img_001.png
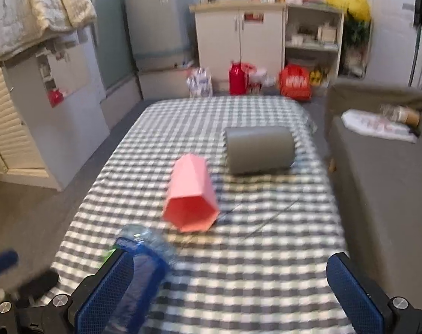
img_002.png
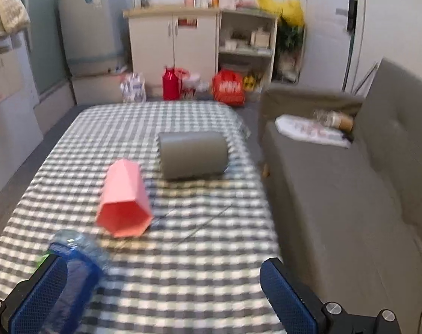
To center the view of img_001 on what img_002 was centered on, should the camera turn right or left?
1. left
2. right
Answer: 2. right
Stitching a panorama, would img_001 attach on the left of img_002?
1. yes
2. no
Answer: 1. yes
